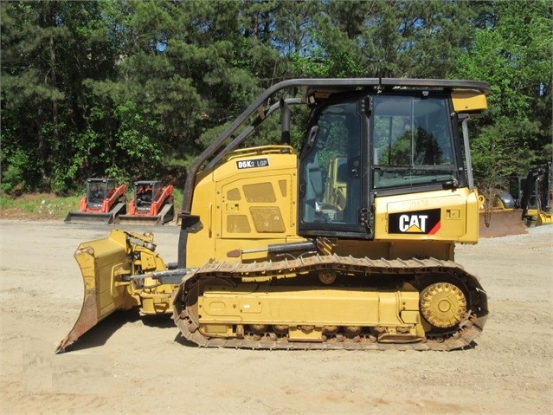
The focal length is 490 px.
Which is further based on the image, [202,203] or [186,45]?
[186,45]

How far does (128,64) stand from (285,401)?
1937 cm

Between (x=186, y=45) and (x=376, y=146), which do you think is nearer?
(x=376, y=146)

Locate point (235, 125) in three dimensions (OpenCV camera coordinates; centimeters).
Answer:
(-44, -89, 529)

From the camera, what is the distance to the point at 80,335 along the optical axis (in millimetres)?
4953

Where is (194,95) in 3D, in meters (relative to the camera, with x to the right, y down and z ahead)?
(-3.35, -4.54, 20.02)

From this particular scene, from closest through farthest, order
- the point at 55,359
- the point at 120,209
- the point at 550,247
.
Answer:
1. the point at 55,359
2. the point at 550,247
3. the point at 120,209

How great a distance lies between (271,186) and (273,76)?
1784 cm

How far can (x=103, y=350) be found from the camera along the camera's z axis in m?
4.99

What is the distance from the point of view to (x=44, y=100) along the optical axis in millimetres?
23422

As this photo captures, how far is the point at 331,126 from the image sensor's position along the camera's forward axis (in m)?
5.14

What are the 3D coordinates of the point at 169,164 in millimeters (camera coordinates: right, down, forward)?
(-4795, -1934, 21969)

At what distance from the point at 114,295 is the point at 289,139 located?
2689 millimetres

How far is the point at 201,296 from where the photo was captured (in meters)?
4.98

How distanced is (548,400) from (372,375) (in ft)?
4.58

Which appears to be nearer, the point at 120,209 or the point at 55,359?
the point at 55,359

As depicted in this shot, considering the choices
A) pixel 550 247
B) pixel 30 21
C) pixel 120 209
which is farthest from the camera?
pixel 30 21

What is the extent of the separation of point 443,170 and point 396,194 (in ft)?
1.80

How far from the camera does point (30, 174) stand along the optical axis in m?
24.7

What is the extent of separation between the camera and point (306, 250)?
5.23 m

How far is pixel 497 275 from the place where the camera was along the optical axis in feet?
29.0

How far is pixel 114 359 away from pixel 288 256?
2.01 m

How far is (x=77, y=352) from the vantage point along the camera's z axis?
4.90 meters
